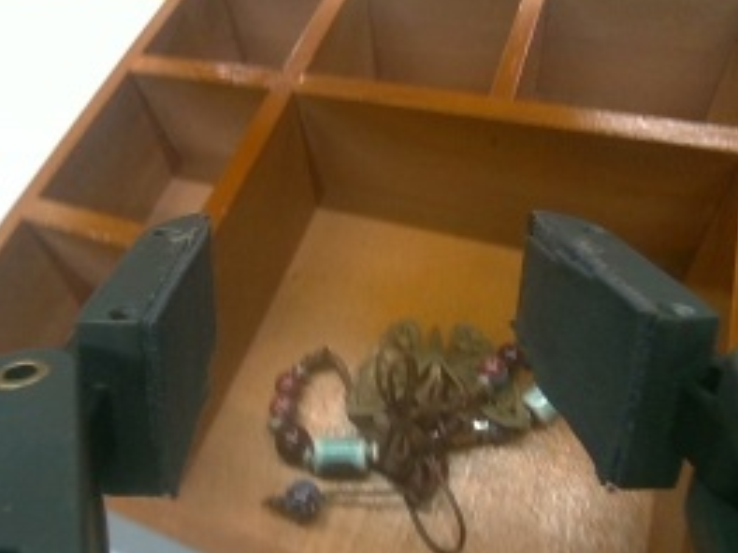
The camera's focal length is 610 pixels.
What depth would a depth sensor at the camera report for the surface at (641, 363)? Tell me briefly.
It's roughly 79 mm from the lens.
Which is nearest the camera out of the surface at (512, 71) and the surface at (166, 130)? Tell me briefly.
The surface at (512, 71) is nearer.
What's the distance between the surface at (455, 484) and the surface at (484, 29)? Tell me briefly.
Around 151 mm, point to point.
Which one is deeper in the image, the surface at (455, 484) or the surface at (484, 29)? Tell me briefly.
That's the surface at (484, 29).
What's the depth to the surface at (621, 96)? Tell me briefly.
Estimated at 220 mm.
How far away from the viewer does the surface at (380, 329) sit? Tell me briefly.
Roughly 193 mm.
